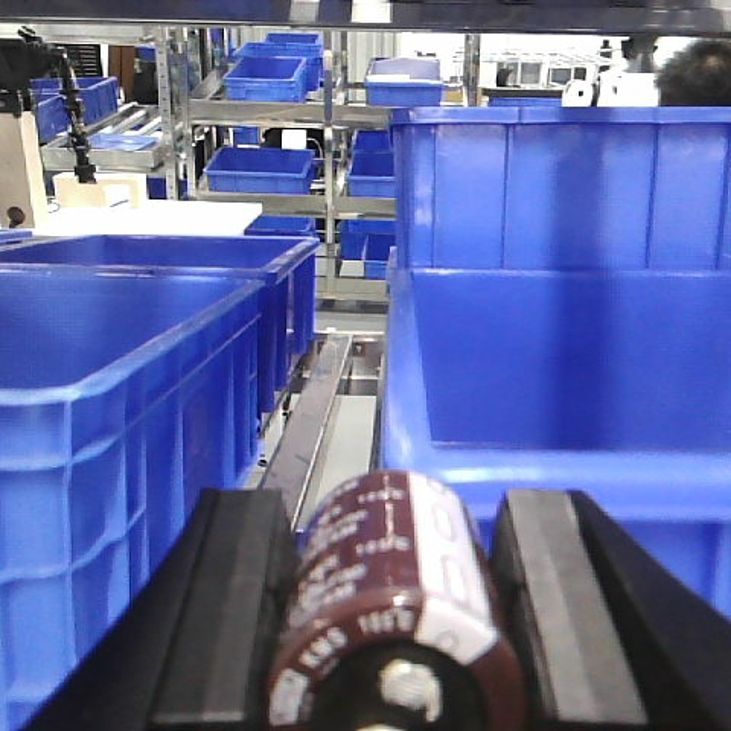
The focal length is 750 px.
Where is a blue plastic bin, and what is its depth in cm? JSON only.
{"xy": [594, 186], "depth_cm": 66.3}
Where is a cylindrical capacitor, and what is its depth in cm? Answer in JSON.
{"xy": [395, 643], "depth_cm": 8.8}
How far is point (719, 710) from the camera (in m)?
0.067
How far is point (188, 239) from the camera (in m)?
1.126
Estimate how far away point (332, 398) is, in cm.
84.6
